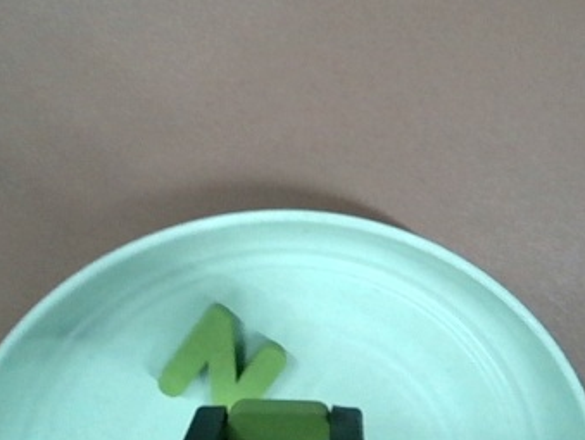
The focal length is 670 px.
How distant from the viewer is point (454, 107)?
0.679 feet

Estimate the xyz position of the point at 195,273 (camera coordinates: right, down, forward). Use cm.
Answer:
(-2.9, 1.6, 20.4)

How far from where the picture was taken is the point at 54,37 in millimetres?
202

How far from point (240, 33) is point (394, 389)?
120 millimetres

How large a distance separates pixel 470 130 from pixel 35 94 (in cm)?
13.4

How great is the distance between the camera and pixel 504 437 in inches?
8.24

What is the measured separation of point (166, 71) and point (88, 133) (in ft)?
0.10

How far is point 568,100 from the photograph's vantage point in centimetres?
20.7

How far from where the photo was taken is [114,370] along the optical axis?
0.676 feet

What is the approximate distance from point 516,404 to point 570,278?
4.5cm

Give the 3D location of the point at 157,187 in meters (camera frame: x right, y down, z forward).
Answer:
(-0.041, -0.010, 0.209)

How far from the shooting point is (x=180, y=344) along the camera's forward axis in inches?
8.13

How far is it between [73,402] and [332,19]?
0.459 ft

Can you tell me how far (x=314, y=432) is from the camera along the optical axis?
0.15 metres

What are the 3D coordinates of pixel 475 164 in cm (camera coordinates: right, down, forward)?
(5.8, -1.7, 20.9)

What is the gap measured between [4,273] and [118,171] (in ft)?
0.16

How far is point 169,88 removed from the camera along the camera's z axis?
0.20m

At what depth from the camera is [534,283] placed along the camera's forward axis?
215mm
